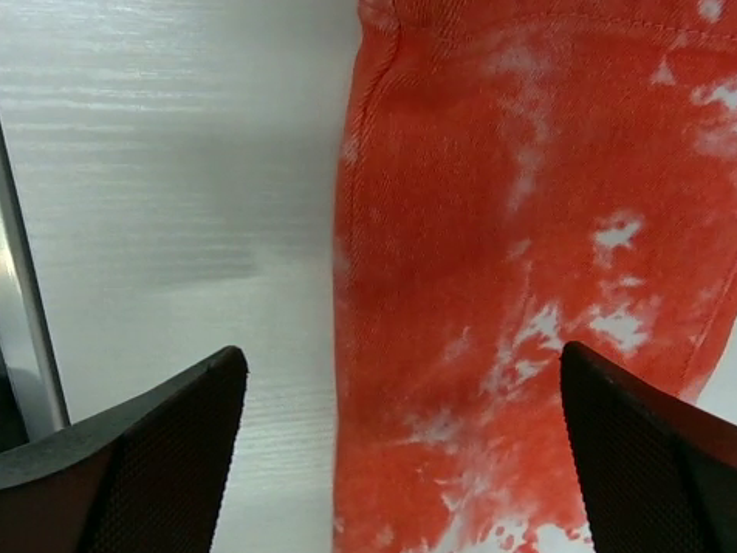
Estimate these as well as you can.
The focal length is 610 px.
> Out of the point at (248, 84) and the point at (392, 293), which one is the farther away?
The point at (392, 293).
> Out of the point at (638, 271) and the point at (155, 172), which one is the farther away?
The point at (638, 271).
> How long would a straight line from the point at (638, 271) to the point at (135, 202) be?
6.0 inches.
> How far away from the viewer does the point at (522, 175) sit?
6.8 inches.
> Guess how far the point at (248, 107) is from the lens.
6.1 inches.
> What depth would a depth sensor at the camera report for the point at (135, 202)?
6.4 inches.
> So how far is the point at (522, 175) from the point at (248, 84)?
3.1 inches.
